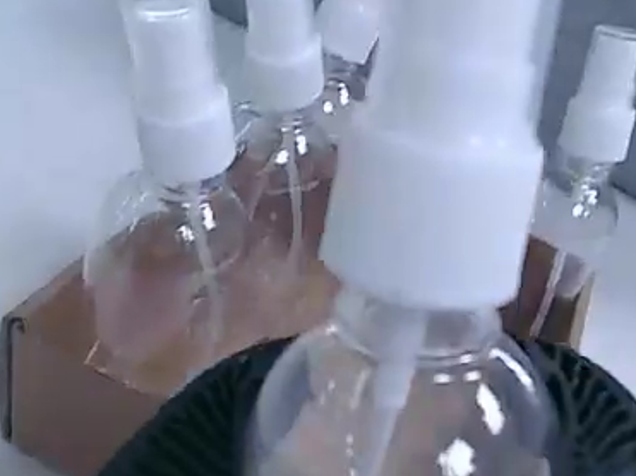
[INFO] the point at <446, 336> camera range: 9 centimeters.
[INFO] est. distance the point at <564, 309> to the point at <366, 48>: 12 centimeters.
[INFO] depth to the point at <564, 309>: 29 centimeters.
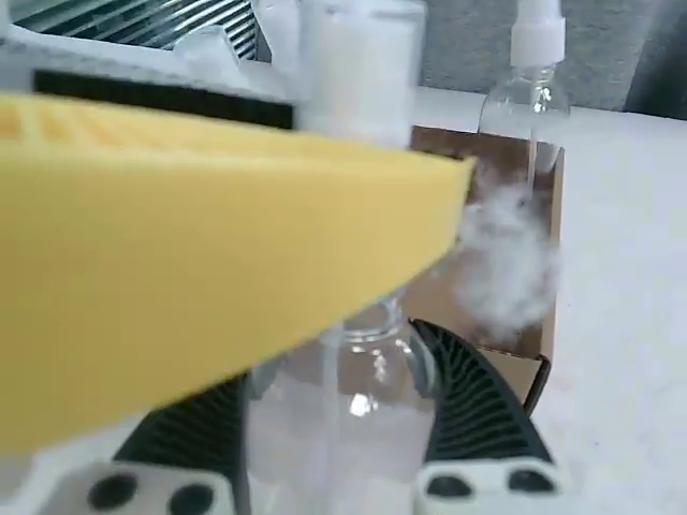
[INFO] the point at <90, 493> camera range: 7 centimeters.
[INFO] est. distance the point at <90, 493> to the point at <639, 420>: 23 centimeters.
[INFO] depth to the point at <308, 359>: 10 centimeters.
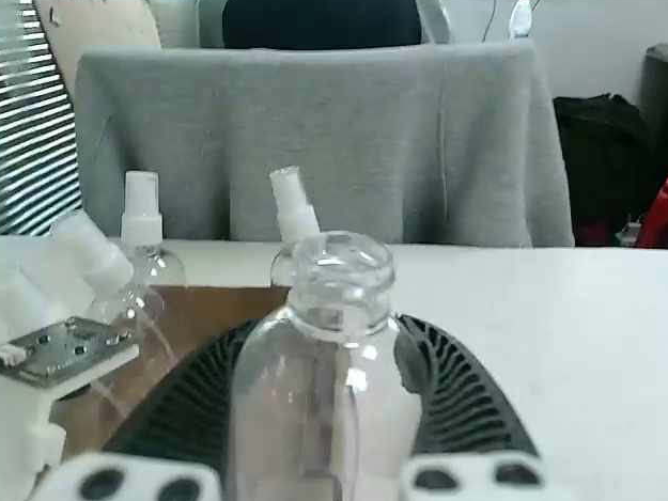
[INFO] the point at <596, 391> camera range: 34 centimeters.
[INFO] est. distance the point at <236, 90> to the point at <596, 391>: 40 centimeters.
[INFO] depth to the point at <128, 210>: 29 centimeters.
